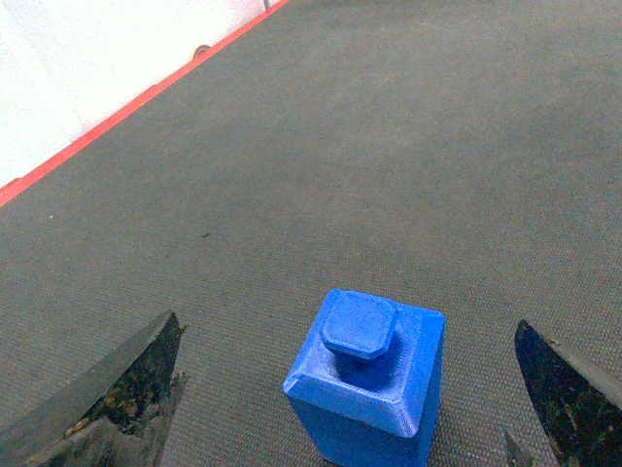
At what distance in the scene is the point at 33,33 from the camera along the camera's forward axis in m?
0.492

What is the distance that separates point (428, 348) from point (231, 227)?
0.737 feet

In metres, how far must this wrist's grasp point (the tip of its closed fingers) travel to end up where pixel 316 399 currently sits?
0.039

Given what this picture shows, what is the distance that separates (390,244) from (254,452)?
0.508ft

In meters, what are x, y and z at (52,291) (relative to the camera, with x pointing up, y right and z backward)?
(-0.038, -0.204, -0.306)

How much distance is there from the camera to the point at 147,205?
373mm

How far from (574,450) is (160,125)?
1.775 feet

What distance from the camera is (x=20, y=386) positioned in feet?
0.805

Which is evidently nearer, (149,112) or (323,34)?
(149,112)

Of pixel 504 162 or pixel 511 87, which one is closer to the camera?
pixel 504 162

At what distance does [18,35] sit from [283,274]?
0.480 meters

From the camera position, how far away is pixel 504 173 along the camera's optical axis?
30.7 cm

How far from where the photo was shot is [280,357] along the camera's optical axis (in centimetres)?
22.5

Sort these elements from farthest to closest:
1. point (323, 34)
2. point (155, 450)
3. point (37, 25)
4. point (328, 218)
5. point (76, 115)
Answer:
point (323, 34)
point (76, 115)
point (37, 25)
point (328, 218)
point (155, 450)

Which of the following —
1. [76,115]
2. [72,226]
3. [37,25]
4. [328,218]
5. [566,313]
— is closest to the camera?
[566,313]

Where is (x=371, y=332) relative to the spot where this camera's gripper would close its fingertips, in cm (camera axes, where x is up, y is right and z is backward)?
(-0.5, 0.9, -2.0)

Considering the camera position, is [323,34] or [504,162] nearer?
[504,162]

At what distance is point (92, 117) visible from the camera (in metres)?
0.571

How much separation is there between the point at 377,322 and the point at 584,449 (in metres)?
0.059

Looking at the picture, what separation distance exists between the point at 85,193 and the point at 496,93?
0.446 metres

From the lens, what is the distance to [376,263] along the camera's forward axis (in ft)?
0.864

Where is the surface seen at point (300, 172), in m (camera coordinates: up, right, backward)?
(0.066, -0.013, -0.364)

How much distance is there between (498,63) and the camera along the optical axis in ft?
1.515

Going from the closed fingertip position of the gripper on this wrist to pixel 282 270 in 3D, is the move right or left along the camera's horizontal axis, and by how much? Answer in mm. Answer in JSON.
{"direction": "left", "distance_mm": 31}

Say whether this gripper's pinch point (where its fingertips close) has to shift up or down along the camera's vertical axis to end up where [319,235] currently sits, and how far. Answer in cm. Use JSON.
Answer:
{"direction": "up", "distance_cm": 2.8}

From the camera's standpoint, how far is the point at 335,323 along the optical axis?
0.413 ft

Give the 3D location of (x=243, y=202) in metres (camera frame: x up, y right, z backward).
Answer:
(0.036, -0.063, -0.346)
